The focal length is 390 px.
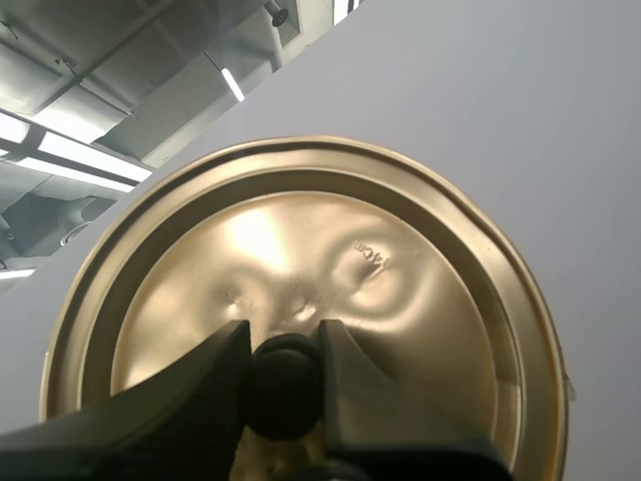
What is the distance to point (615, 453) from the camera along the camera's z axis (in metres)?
0.264

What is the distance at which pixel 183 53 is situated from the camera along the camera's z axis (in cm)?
154.2

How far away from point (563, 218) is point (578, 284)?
50mm

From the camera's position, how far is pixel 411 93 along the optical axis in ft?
1.004

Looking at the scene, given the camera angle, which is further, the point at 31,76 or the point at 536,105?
the point at 31,76

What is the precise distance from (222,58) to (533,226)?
1636mm

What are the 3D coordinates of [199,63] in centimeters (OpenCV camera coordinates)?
(-52.7, -71.8, 162.7)

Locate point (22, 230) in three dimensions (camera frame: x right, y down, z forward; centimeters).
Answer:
(-124.1, -1.6, 158.4)

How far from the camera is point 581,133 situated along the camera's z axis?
300mm

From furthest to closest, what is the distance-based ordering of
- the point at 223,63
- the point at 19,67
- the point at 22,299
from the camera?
the point at 223,63 → the point at 19,67 → the point at 22,299

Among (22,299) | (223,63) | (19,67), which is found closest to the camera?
(22,299)

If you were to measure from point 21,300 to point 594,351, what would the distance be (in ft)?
1.331

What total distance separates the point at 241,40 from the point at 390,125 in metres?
1.540

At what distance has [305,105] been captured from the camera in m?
0.303

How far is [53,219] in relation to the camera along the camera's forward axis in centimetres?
158.4

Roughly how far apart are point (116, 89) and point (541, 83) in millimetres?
1647

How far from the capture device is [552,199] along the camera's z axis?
0.971 ft

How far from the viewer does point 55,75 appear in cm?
138.8

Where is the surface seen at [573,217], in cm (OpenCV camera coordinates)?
(18.9, -1.3, 29.6)

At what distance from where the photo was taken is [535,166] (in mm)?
298

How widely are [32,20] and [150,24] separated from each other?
1.153ft

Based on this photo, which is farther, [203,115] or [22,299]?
[203,115]

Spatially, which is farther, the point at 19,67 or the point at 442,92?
the point at 19,67
